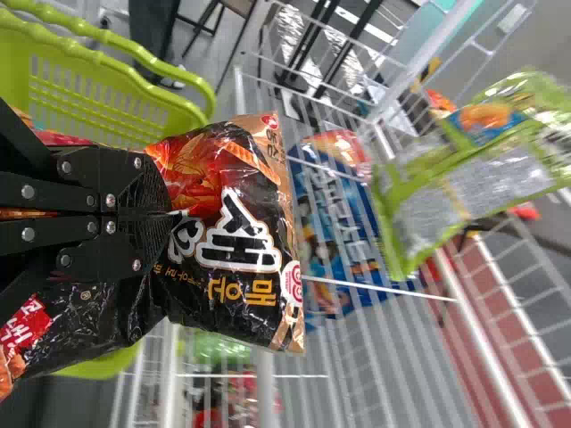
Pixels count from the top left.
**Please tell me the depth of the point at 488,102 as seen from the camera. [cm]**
35.9 centimetres.

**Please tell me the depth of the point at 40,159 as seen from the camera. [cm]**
10.7 centimetres.

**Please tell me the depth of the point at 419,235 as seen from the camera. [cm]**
35.7 centimetres.

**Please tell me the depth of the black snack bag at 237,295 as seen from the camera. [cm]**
18.6 centimetres.

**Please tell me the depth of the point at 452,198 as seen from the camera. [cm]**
33.8 centimetres.

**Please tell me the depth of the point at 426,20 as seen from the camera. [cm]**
220.7 centimetres.

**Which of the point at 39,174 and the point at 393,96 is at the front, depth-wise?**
The point at 39,174.

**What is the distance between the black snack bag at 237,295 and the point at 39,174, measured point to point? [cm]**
10.8 centimetres.

